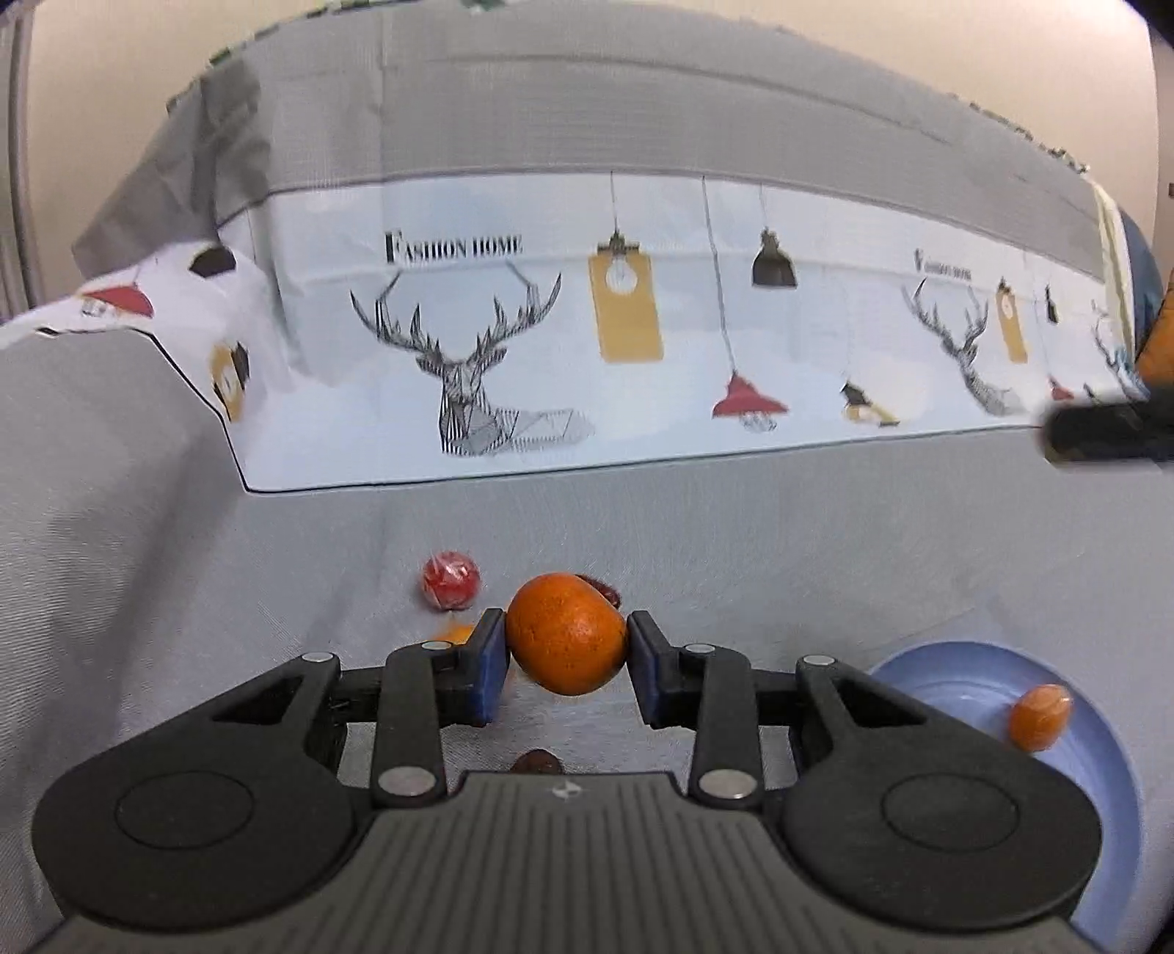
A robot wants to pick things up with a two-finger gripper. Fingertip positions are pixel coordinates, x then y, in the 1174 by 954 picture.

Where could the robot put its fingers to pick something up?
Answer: [[420, 560], [482, 633]]

